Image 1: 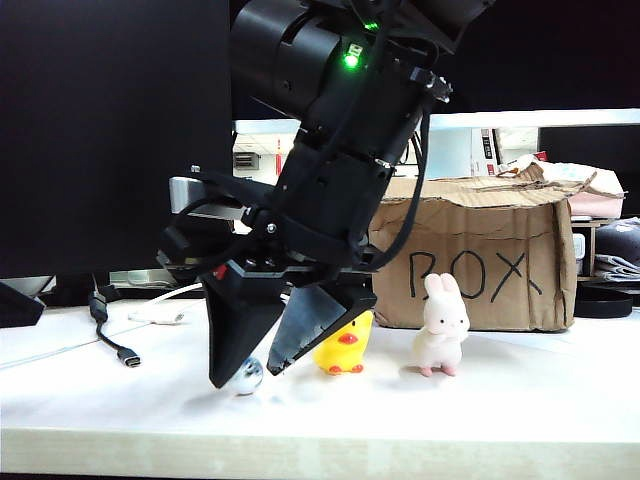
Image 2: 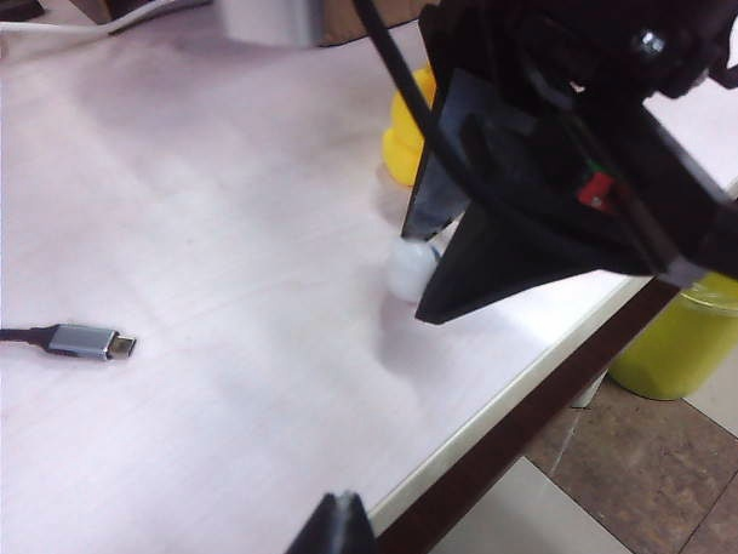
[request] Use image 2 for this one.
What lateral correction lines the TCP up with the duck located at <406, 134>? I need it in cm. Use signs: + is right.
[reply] +1.1
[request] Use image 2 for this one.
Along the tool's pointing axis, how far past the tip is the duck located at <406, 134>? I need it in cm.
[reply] 17.9
